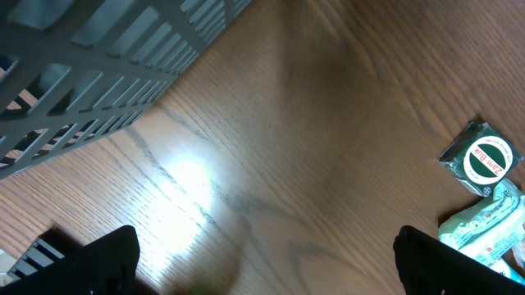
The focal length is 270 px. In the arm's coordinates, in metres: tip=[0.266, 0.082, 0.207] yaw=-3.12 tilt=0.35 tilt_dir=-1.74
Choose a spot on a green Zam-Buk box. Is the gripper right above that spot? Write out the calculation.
Green Zam-Buk box: pixel (480, 156)
Spot straight below the gripper: (251, 155)
Offset right in the picture ~ 0.257 m
Offset up in the picture ~ 0.001 m
Picture right, in the arm's axes = (cos(yaw), sin(yaw)) = (cos(-3.12), sin(-3.12)) = (-1.000, -0.022)
Picture up, in the arm's axes = (-sin(yaw), cos(yaw)) = (0.022, -1.000)
Move = offset right * picture right + offset up * picture up = 0.257 * (-1.000, -0.022) + 0.001 * (0.022, -1.000) = (-0.257, -0.007) m
New position = tip + move = (0.266, 0.082) + (-0.257, -0.007) = (0.009, 0.075) m
Distance to move = sqrt((-0.257)**2 + (-0.007)**2) = 0.257 m
Lined up (within 0.02 m)? 0.257 >= 0.02, so no
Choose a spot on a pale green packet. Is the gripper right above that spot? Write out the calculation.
Pale green packet: pixel (477, 220)
Spot straight below the gripper: (251, 155)
Offset right in the picture ~ 0.261 m
Offset up in the picture ~ -0.072 m
Picture right, in the arm's axes = (cos(yaw), sin(yaw)) = (cos(-3.12), sin(-3.12)) = (-1.000, -0.022)
Picture up, in the arm's axes = (-sin(yaw), cos(yaw)) = (0.022, -1.000)
Move = offset right * picture right + offset up * picture up = 0.261 * (-1.000, -0.022) + (-0.072) * (0.022, -1.000) = (-0.263, 0.066) m
New position = tip + move = (0.266, 0.082) + (-0.263, 0.066) = (0.003, 0.148) m
Distance to move = sqrt((-0.263)**2 + 0.066**2) = 0.271 m
Lined up (within 0.02 m)? 0.271 >= 0.02, so no
